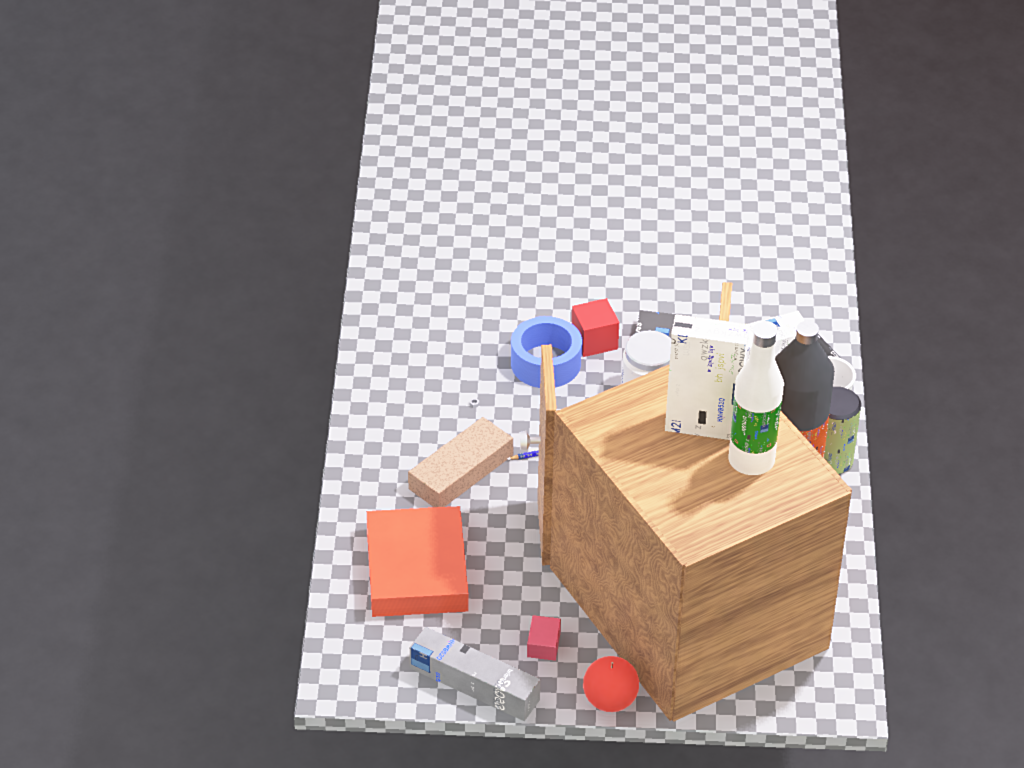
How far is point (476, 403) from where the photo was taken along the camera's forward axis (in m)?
4.073

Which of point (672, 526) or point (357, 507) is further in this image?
point (357, 507)

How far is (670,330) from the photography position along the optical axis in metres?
4.155

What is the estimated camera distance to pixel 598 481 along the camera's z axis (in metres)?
3.590

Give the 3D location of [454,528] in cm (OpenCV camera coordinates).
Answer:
(-8.0, 20.1, 385.5)

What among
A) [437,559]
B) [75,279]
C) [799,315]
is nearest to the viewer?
[437,559]

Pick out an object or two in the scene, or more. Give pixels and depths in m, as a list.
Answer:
- box (460, 463): 3.945 m
- bottle (757, 405): 3.469 m

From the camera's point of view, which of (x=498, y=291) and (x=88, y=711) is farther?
(x=88, y=711)

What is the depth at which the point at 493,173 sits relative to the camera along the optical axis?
444.8 cm

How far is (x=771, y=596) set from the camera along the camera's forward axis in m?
3.598

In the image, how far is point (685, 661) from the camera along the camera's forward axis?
358.9cm

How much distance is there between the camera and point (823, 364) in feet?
12.398

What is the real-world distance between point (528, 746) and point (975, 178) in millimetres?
1670

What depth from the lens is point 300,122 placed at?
18.341 ft

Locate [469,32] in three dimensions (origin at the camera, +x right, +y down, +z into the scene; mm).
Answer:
(-72, -597, 4706)

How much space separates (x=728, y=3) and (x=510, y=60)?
408mm

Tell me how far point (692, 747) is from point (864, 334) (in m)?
1.032

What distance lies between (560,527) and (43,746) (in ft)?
3.788
